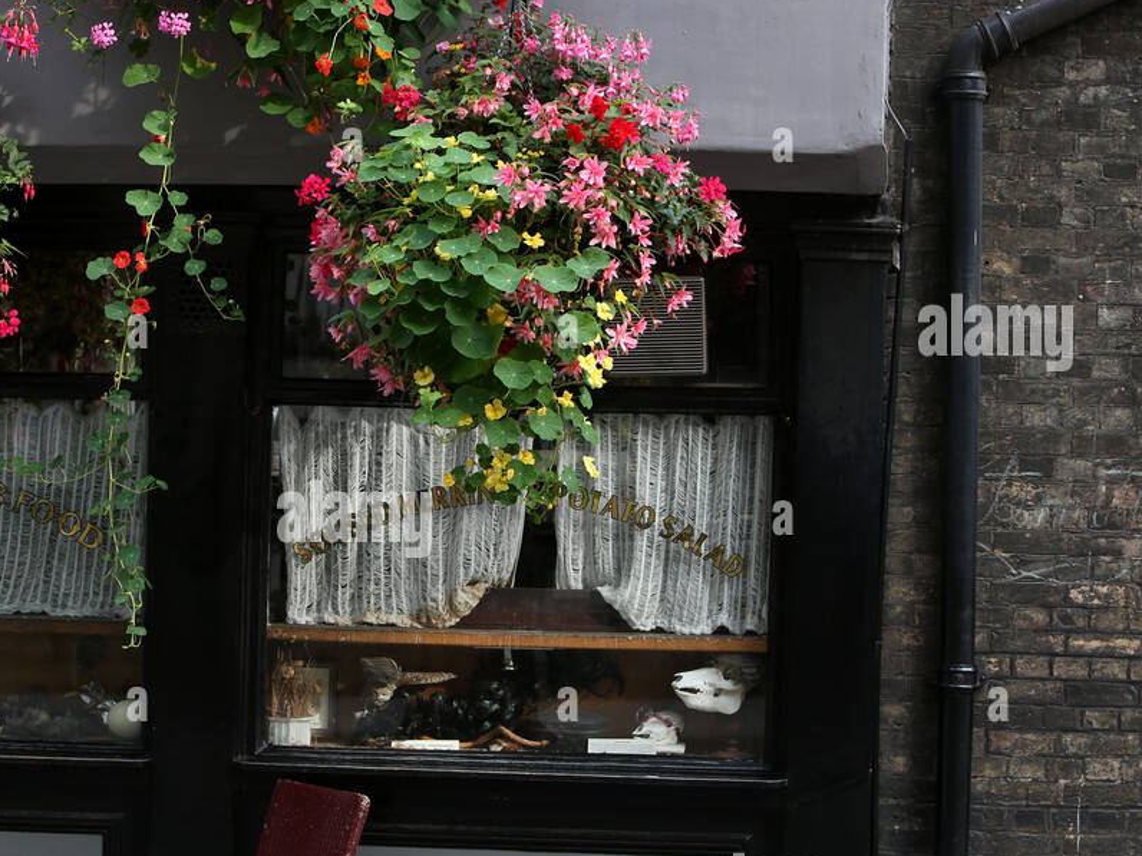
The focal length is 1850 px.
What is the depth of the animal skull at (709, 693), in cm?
698.4
